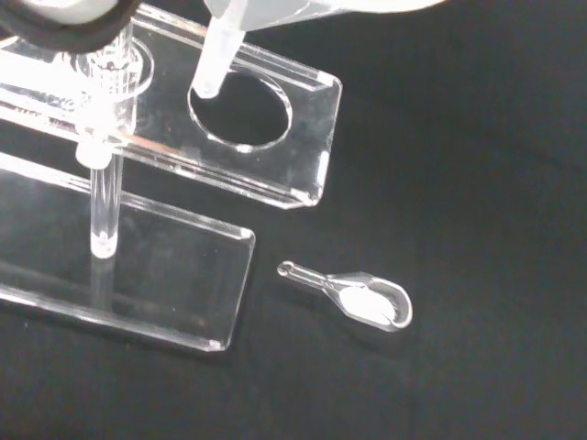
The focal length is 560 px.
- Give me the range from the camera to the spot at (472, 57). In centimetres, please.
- ~61.2 cm
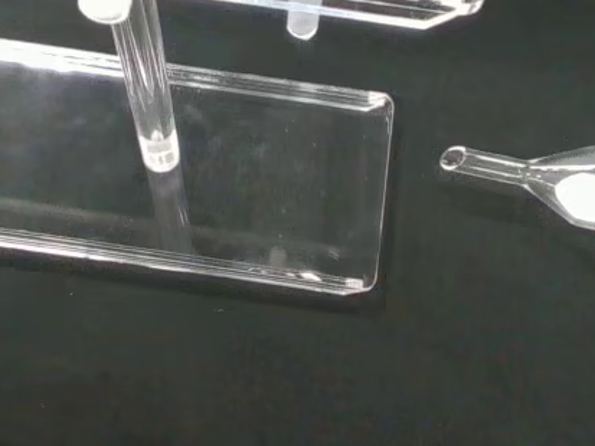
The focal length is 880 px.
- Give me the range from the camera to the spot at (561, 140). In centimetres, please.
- ~40.1 cm
